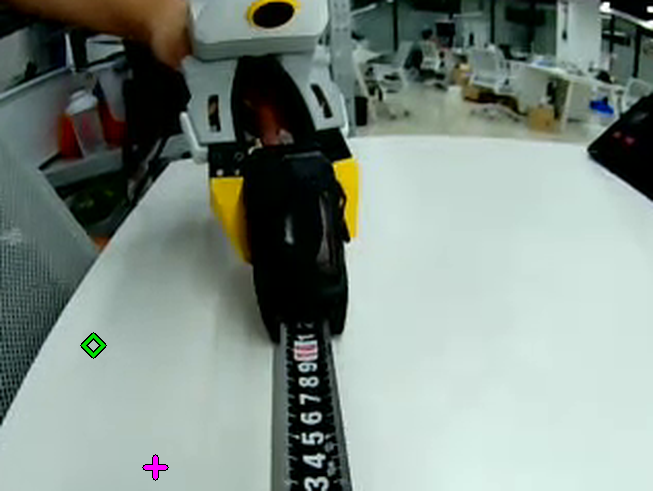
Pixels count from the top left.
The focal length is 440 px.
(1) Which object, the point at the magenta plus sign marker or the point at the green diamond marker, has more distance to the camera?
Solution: The point at the green diamond marker.
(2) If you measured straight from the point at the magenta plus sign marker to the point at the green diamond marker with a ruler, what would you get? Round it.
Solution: 11 cm.
